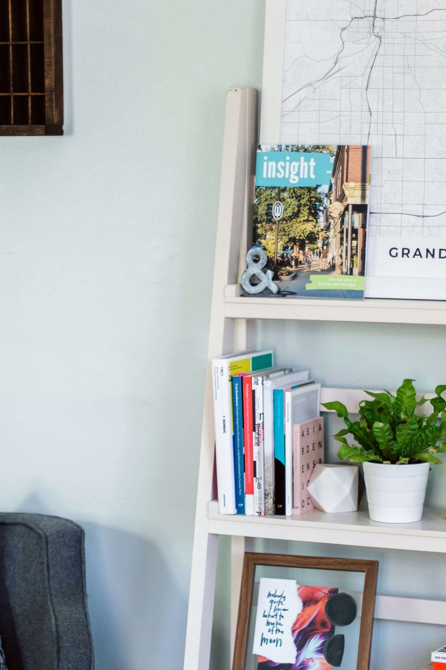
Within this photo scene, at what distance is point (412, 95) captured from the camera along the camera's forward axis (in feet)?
7.49

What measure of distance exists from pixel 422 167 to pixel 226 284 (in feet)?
1.30

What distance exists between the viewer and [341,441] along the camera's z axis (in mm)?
2270

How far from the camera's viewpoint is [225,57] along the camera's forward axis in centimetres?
245

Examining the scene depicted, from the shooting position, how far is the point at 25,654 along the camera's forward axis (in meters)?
2.35

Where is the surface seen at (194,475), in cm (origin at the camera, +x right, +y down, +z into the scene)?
(-6, 27, 250)

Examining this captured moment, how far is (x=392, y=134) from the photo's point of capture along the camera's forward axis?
7.51 feet

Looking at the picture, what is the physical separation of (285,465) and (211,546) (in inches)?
8.4

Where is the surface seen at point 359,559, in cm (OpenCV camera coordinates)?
(24, 40, 230)

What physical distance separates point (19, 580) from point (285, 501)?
55 centimetres

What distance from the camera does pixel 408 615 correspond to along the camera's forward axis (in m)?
2.31

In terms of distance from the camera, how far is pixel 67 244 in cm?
259

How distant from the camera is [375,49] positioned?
230cm

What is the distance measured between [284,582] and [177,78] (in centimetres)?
97

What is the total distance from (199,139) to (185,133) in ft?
0.10

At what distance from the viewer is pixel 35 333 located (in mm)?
2618

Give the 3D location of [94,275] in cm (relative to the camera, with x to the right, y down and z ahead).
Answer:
(-25, -12, 257)

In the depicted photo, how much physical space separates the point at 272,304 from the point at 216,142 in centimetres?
41
